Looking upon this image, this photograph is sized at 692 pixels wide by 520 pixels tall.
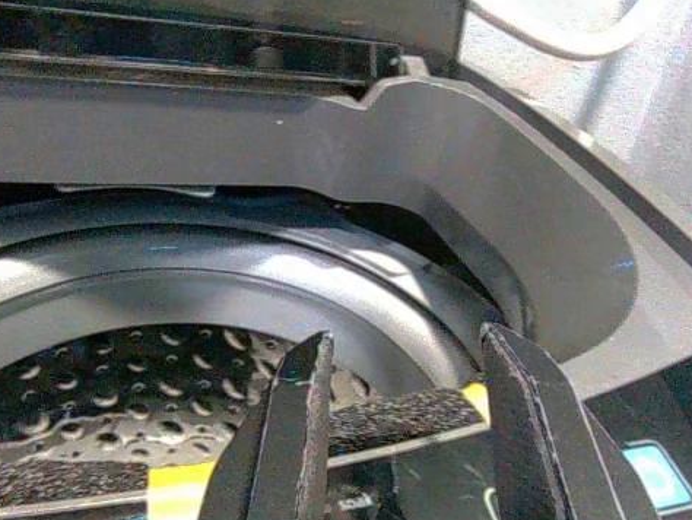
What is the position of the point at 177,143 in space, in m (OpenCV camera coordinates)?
(-0.104, -0.072, 0.367)

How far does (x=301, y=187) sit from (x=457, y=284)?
12.9 cm

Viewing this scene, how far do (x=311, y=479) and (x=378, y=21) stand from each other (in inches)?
14.25

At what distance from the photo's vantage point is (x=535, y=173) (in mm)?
320

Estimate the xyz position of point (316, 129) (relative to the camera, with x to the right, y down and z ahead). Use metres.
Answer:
(-0.019, -0.084, 0.386)

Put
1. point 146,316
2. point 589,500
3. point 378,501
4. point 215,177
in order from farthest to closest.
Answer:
point 146,316, point 215,177, point 378,501, point 589,500

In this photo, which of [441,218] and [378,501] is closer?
[378,501]

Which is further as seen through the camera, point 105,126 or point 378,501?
point 105,126

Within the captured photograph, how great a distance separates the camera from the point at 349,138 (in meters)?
0.392

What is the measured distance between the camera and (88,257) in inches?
16.70

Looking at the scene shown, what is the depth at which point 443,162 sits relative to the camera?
383 millimetres

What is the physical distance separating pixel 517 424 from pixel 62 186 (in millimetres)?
354

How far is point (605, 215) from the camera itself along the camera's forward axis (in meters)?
0.272

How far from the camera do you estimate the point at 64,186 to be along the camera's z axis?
36.9 cm

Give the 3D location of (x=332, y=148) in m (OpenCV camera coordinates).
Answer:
(-0.009, -0.074, 0.395)

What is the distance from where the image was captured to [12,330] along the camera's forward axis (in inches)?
16.21

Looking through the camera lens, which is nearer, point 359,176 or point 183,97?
point 183,97

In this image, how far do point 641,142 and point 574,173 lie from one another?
47.0 centimetres

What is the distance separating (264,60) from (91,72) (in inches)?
3.99

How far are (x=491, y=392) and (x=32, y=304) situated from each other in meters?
0.402

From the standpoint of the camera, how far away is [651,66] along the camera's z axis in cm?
66.0

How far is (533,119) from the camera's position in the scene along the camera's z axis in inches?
13.71

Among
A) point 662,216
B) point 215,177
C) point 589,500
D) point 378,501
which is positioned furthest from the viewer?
point 215,177
